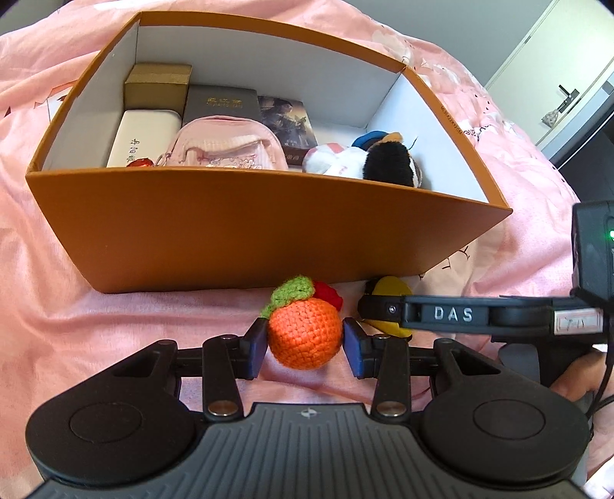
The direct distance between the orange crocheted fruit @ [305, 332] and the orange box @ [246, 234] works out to 5.4cm.
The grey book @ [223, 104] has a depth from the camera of 23.3cm.
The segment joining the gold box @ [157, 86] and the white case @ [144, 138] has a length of 5.1cm.
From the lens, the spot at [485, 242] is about 29.6cm away.
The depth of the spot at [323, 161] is 19.9cm.
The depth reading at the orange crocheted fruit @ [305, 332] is 12.9cm.
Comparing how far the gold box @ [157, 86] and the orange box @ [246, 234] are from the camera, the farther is the gold box.
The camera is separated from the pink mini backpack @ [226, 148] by 17.3cm.
